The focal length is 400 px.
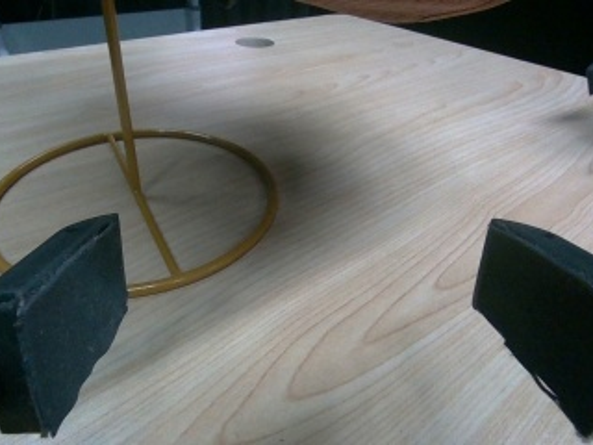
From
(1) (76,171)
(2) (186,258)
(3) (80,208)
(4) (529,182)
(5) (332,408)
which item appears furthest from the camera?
(4) (529,182)

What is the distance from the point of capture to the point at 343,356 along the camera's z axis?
0.155m

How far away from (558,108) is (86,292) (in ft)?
1.467

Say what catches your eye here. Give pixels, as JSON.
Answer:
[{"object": "gold wire stand", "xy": [132, 173]}]

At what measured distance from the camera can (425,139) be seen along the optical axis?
1.040 feet

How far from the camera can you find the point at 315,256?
0.656 ft

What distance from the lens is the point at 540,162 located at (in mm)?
302

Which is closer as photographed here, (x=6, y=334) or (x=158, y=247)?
(x=6, y=334)

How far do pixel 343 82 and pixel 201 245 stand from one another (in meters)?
0.282

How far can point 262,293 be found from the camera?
0.177m

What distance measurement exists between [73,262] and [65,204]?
17.1cm

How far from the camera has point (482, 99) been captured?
40.4 cm

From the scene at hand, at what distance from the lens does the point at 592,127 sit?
364 mm

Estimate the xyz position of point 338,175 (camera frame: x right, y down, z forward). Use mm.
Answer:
(26, -31, 264)

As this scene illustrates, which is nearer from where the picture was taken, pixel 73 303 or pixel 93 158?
pixel 73 303

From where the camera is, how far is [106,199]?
0.220m

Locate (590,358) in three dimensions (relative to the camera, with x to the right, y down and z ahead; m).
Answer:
(0.048, 0.023, 0.070)

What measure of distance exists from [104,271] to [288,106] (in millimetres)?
297
